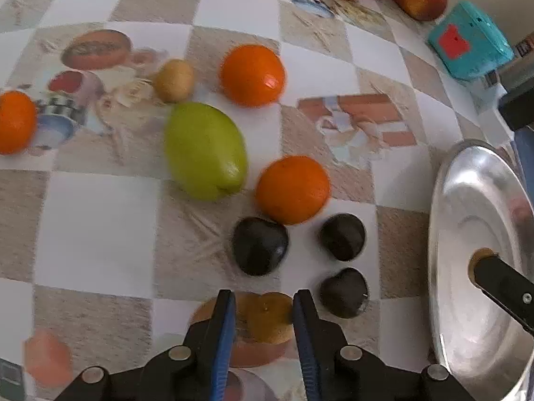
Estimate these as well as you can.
The green fruit seen at (205, 150) measures 4 centimetres across.
The depth of the dark plum seen at (260, 242) is 13 centimetres.
From the viewpoint of this photo, the green fruit seen at (205, 150) is 12 centimetres away.
